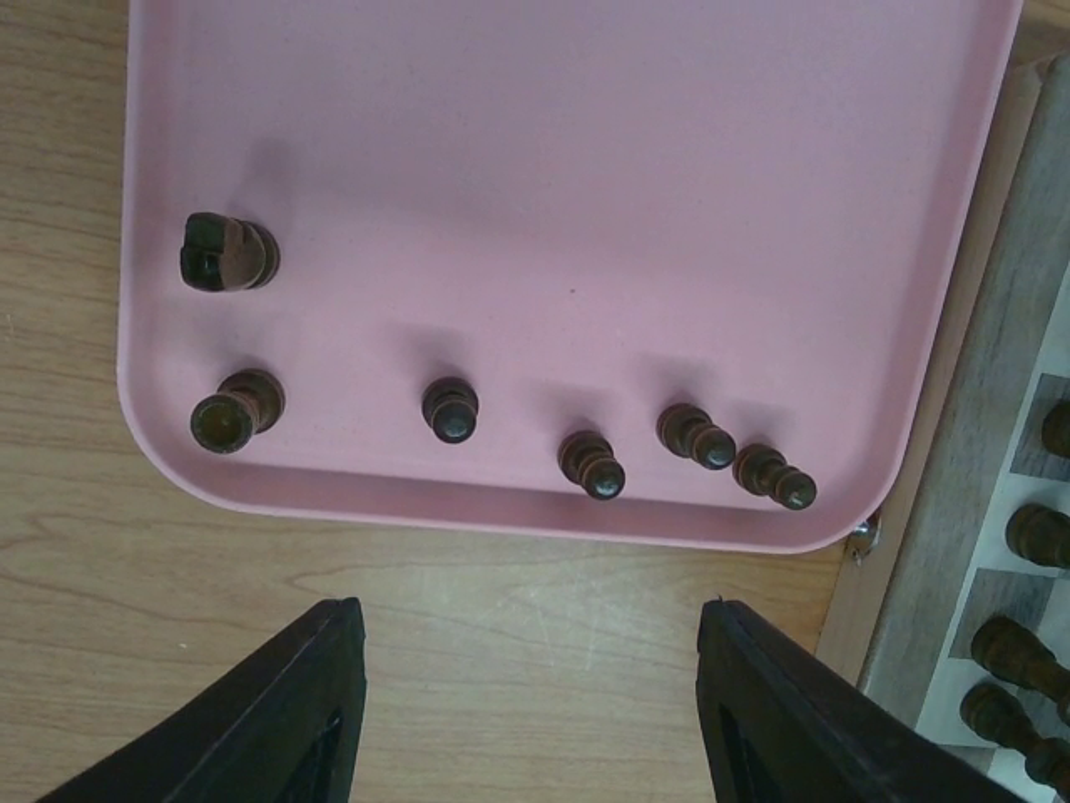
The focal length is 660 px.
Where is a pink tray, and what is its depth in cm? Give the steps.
Position in the image: (611, 209)
Edge pixels: (122, 276), (948, 276)
Apparent size = 948 − 122 = 826 px
Actual size ≈ 22.1 cm
Distance = focal length × actual size / apparent size = 660 × 22.1 / 826 = 17.7 cm
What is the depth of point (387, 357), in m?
0.180
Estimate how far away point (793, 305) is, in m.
0.195
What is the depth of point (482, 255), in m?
0.178
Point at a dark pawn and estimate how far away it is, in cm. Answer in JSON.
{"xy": [589, 464], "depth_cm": 17.5}
